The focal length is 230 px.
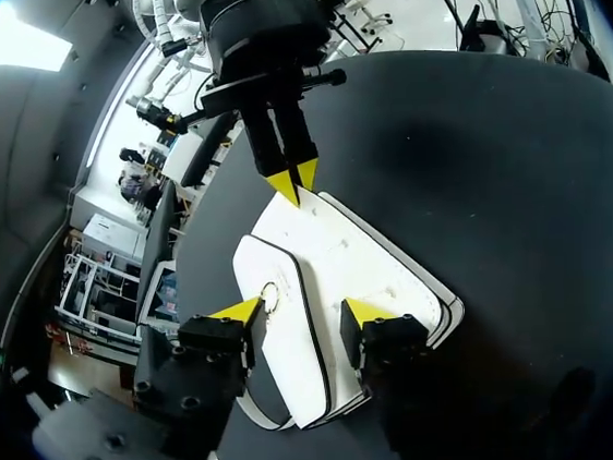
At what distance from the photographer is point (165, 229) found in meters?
1.385

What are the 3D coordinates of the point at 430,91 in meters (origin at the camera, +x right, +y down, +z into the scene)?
(0.137, -0.149, 0.192)

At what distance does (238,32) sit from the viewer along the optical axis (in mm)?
87

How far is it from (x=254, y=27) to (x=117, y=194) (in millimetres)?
5734

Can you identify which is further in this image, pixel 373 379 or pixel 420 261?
pixel 420 261

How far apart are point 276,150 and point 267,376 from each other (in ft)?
0.770

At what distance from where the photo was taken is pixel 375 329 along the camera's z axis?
8.3 cm

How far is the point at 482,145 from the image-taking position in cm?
13.9

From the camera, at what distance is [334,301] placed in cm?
13.3

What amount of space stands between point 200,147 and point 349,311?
1.380 meters

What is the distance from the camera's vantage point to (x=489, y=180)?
0.428 feet

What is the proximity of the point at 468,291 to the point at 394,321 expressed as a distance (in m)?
0.079

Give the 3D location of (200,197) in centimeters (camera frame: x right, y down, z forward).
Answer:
(-193.0, -56.9, 385.3)

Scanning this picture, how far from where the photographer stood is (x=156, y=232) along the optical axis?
1441 mm

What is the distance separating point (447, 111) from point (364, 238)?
0.162m

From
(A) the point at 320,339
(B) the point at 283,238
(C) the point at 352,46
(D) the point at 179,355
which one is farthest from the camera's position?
(C) the point at 352,46

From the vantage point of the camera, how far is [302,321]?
136 millimetres

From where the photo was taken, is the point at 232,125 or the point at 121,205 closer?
the point at 232,125

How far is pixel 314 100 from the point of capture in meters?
0.367

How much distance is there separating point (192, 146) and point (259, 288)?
1.363m

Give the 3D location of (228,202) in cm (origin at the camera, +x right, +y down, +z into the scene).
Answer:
(-16.9, -5.9, 47.8)

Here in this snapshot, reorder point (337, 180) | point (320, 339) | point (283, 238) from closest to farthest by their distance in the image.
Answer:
point (320, 339), point (283, 238), point (337, 180)
